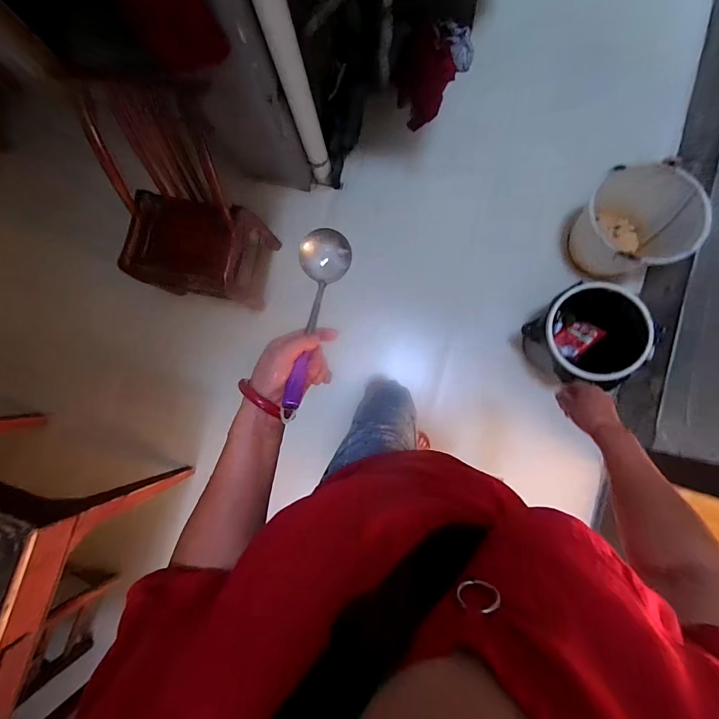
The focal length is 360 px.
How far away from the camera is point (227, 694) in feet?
0.583

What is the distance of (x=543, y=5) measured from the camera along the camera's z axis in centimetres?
127.2

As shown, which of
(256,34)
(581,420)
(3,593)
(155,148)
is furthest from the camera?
(155,148)

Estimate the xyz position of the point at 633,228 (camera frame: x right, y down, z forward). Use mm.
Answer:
(935, -450, 1241)

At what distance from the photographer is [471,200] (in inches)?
52.99

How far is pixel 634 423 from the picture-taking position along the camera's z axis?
3.655 ft

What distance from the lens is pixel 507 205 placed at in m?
1.309

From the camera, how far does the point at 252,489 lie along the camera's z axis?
0.402m

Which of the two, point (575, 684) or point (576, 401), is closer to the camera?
point (575, 684)

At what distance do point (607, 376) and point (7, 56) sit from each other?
2247 millimetres

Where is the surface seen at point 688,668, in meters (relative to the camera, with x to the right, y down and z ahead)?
(0.168, 0.158, 0.192)

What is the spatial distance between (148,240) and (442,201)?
3.422 feet

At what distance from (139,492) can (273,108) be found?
1.180 metres

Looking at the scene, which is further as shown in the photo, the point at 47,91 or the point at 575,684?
the point at 47,91

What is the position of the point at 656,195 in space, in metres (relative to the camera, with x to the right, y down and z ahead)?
(0.921, -0.511, 1.127)

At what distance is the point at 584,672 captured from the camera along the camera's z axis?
6.70 inches

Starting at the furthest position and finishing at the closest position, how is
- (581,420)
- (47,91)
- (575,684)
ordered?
(47,91)
(581,420)
(575,684)

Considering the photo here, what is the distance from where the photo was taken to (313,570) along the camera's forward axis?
0.792ft

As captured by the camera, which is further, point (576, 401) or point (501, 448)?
point (501, 448)

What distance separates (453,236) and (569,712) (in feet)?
4.669

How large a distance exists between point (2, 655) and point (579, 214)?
1.852m

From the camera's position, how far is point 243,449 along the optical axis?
0.400 m

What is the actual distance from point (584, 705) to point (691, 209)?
1384mm
